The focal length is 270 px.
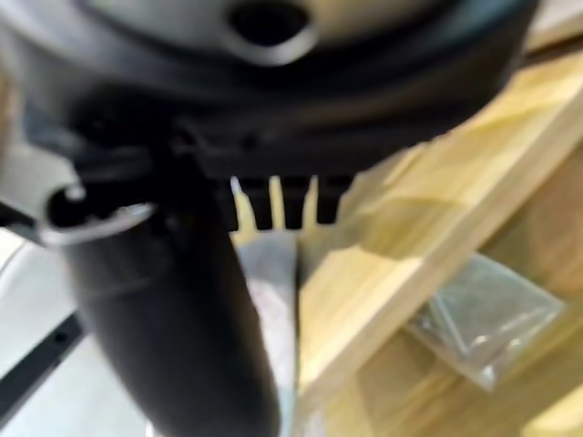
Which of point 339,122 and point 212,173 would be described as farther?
point 212,173

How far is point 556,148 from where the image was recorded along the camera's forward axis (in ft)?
0.26

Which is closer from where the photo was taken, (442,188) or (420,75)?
(420,75)

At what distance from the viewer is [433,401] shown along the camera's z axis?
14.8cm

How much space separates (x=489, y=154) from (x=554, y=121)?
18 millimetres

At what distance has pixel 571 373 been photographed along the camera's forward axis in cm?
11.1

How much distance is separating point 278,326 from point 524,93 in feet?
0.46

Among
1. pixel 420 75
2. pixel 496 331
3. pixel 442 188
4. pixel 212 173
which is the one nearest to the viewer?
pixel 420 75

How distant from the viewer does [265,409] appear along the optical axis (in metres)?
0.07

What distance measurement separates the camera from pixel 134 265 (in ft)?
0.15

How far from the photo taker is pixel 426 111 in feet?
0.17

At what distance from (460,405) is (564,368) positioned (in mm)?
50

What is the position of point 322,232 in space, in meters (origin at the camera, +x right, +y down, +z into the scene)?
(0.021, 0.004, 0.187)

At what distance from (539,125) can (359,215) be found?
8.5 cm

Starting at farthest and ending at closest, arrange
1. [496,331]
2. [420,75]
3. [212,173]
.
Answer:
[496,331] → [212,173] → [420,75]

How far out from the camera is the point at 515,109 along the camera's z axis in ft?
0.30

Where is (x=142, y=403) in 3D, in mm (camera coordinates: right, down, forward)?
(-34, 41, 63)

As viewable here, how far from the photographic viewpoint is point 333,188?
0.12 meters

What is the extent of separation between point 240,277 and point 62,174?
45.2cm

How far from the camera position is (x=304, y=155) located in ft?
0.21

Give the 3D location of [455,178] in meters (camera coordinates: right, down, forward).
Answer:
(0.060, -0.018, 0.100)

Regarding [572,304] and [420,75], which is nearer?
[420,75]

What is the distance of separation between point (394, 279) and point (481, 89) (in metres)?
0.07
